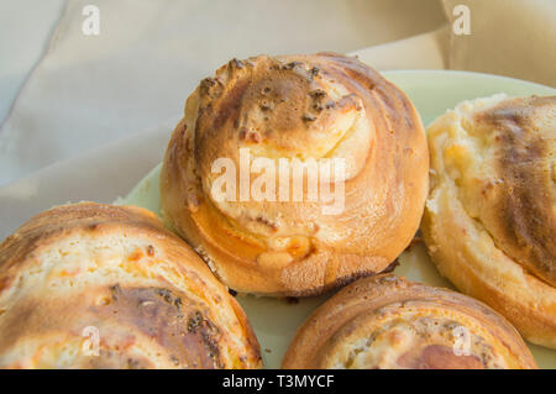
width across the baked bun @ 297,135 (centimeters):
9.5
